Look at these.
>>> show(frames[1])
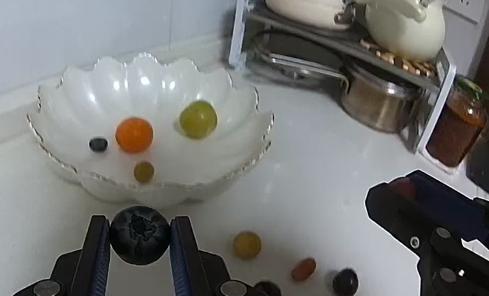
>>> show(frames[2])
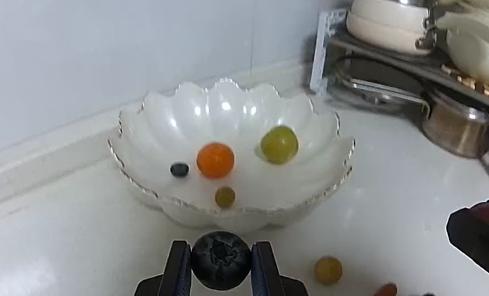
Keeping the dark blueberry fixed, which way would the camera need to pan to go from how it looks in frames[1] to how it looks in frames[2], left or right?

Left.

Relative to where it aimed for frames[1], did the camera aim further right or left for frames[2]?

Left.

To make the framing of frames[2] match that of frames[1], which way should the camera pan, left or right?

Right.

